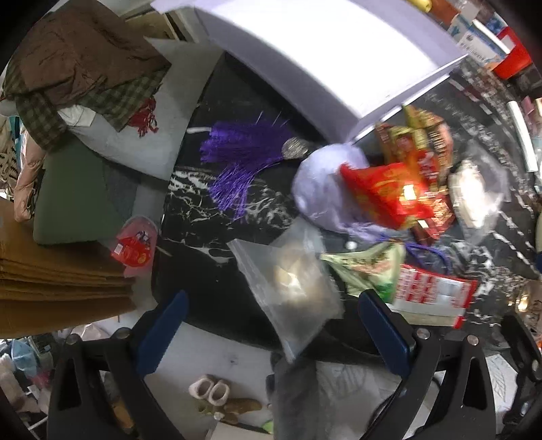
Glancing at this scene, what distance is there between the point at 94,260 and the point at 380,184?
1086 mm

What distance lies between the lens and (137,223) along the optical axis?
68.4cm

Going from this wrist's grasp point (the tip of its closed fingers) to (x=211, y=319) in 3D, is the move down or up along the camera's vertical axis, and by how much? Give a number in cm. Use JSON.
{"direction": "down", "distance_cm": 4.9}

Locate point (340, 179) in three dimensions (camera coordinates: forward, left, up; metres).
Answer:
(0.122, -0.044, 0.031)

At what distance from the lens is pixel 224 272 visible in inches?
6.78

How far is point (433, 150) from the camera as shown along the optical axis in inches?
4.09

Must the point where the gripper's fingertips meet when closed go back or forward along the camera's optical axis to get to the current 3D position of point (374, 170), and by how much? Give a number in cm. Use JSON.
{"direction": "back", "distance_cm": 2.4}

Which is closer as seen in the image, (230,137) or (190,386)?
(230,137)

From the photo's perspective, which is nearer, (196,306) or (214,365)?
(196,306)

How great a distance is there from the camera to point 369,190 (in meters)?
0.102

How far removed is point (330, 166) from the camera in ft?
0.426

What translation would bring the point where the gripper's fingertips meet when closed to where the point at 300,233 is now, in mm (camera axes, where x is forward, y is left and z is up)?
(23, -23, 32)

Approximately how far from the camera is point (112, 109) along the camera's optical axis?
1.397 feet

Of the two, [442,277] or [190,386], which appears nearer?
[442,277]

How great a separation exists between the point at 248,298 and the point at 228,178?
10.3 cm

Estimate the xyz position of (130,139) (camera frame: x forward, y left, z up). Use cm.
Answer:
(46.8, 41.0, 26.3)

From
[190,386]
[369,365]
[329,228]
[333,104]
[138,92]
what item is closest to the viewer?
[333,104]

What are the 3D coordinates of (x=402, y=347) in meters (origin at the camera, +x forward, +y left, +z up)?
(0.061, -0.053, -0.047)

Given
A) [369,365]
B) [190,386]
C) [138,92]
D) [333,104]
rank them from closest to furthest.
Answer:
[333,104]
[369,365]
[138,92]
[190,386]

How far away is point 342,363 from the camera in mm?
168

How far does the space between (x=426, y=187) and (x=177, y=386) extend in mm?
1508

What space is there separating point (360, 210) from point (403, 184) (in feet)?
0.108

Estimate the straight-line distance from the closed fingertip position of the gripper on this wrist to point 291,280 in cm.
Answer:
1.6

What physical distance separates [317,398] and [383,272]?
12.8 centimetres

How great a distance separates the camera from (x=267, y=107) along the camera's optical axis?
163 mm

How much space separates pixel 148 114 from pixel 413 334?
687mm

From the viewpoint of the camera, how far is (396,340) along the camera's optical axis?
0.216 feet
